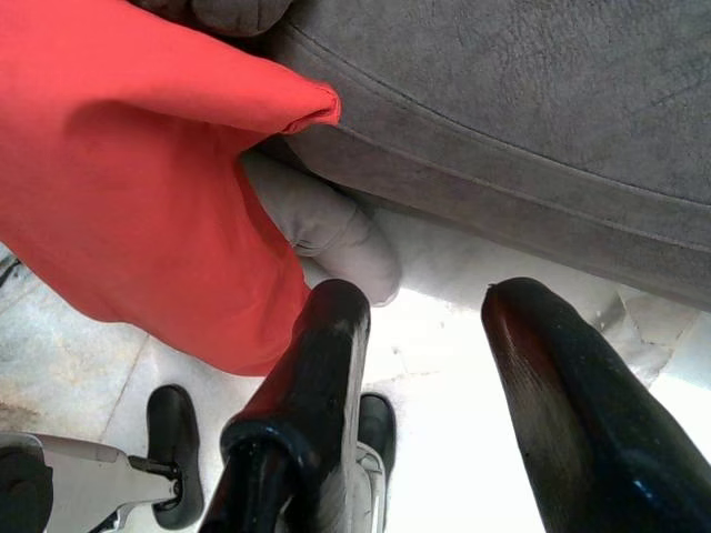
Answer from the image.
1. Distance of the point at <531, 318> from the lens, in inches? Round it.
I'd estimate 3 inches.
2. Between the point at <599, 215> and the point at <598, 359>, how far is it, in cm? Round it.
About 26 centimetres apart.
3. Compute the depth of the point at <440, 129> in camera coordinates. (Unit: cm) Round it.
Approximately 27 centimetres.
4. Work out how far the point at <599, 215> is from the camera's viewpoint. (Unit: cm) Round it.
Depth: 29 centimetres.
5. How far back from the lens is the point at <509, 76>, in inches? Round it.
Close to 10 inches.
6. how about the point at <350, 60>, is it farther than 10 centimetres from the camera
Yes.
